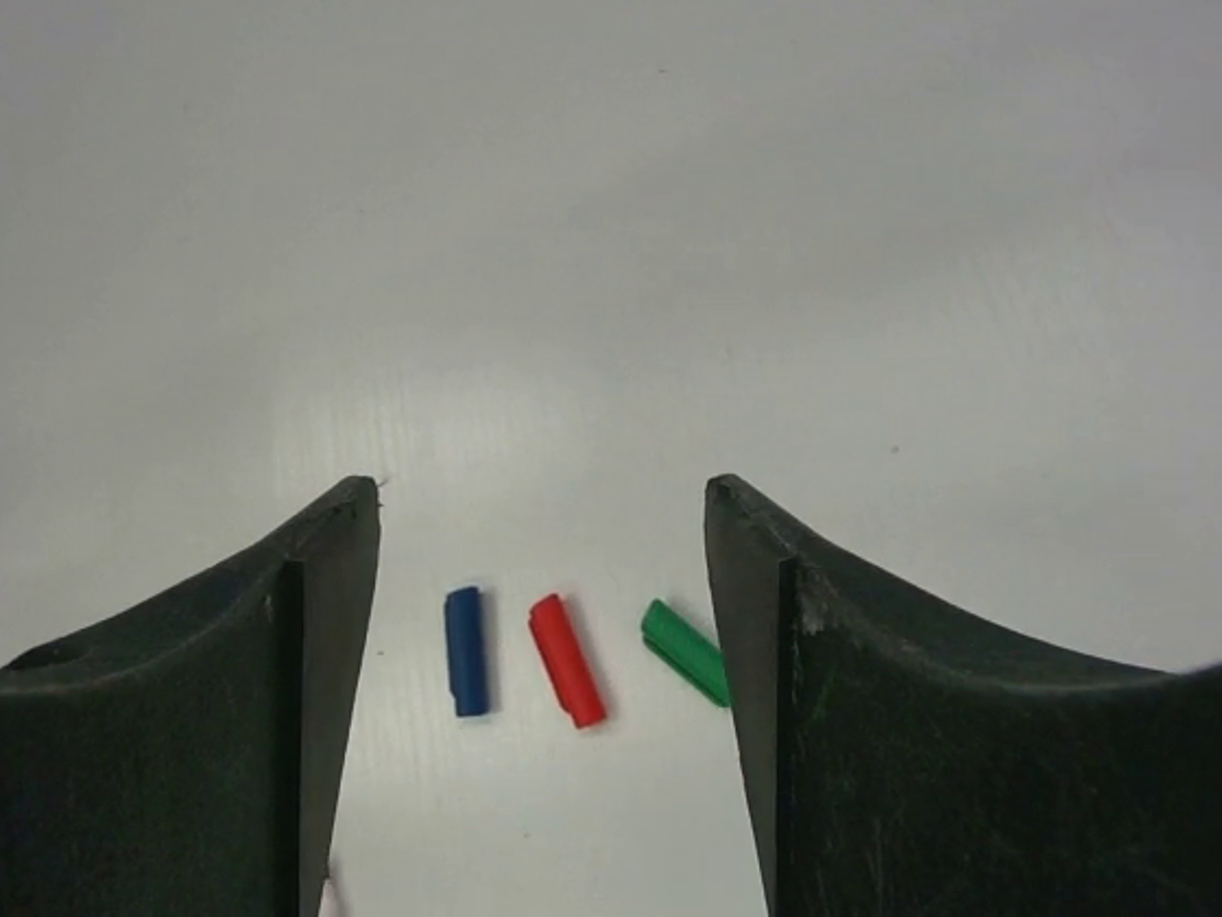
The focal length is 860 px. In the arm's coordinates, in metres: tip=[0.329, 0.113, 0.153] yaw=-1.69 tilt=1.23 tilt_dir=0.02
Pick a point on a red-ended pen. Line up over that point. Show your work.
Red-ended pen: at (548, 623)
Where the gripper would land: (709, 577)
Gap right in the image ~ -0.051 m
Gap up in the image ~ -0.012 m
Image right, in the arm's axes = (cos(yaw), sin(yaw)) = (cos(-1.69), sin(-1.69)) = (-0.119, -0.993)
Image up, in the arm's axes = (-sin(yaw), cos(yaw)) = (0.993, -0.119)
Move = gap right * image right + gap up * image up = -0.051 * (-0.119, -0.993) + (-0.012) * (0.993, -0.119) = (-0.006, 0.052) m
Goal = tip + move = (0.329, 0.113) + (-0.006, 0.052) = (0.323, 0.165) m
Distance to move = sqrt((-0.006)**2 + 0.052**2) = 0.052 m
Lined up already (within 0.02 m)? 0.052 >= 0.02, so no
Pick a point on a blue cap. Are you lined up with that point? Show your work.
Blue cap: at (461, 605)
Where the gripper would land: (709, 577)
Gap right in the image ~ -0.083 m
Gap up in the image ~ -0.006 m
Image right, in the arm's axes = (cos(yaw), sin(yaw)) = (cos(-1.69), sin(-1.69)) = (-0.119, -0.993)
Image up, in the arm's axes = (-sin(yaw), cos(yaw)) = (0.993, -0.119)
Move = gap right * image right + gap up * image up = -0.083 * (-0.119, -0.993) + (-0.006) * (0.993, -0.119) = (0.004, 0.083) m
Goal = tip + move = (0.329, 0.113) + (0.004, 0.083) = (0.333, 0.196) m
Distance to move = sqrt(0.004**2 + 0.083**2) = 0.083 m
Lined up (within 0.02 m)? 0.083 >= 0.02, so no
